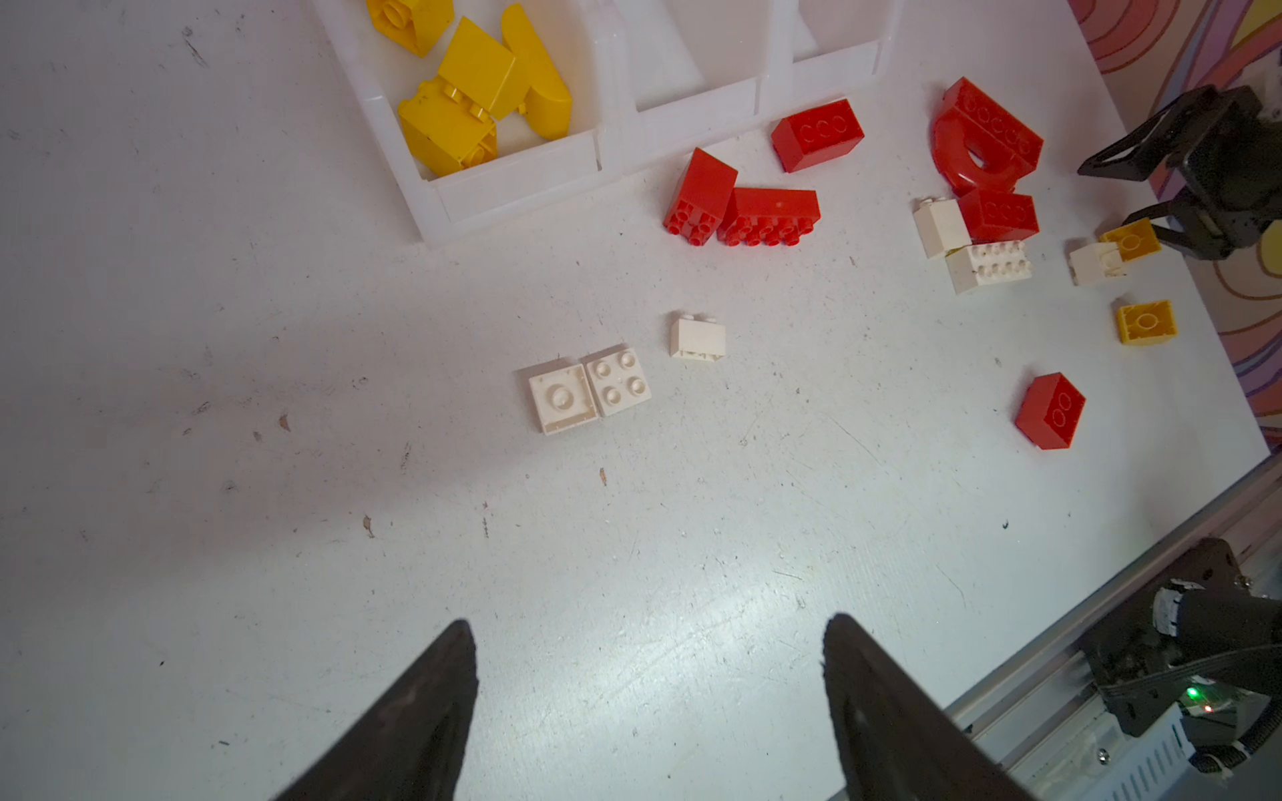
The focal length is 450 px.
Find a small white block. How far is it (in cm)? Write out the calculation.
Location: (563, 393)
Endpoints: (554, 371), (572, 427)
Size in the image = sqrt((572 - 554)^2 + (427 - 371)^2) = 59 px
Actual size ≈ 3.2 cm
Distance from the camera = focal length * actual size / size in the image = 450 * 3.2 / 59 = 24.4 cm
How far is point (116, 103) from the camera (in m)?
0.23
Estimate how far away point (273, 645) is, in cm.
21.0
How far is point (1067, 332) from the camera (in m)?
0.40
